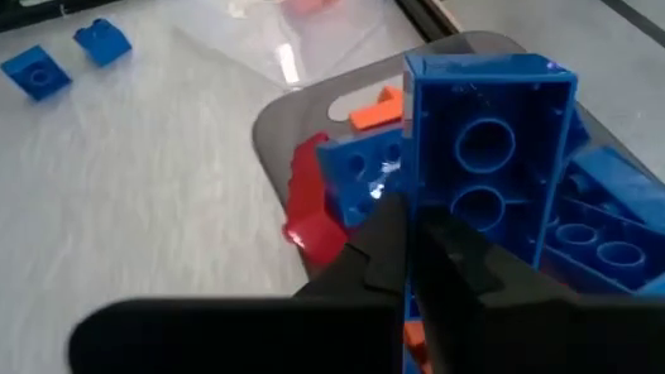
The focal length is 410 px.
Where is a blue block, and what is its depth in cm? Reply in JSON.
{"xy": [30, 68], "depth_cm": 31.7}
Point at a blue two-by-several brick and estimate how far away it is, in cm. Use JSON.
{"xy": [610, 255], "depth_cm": 12.8}
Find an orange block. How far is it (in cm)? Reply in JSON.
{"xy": [379, 114], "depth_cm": 18.3}
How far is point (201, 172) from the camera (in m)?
0.278
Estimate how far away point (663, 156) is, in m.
1.119
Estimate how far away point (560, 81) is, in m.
0.083
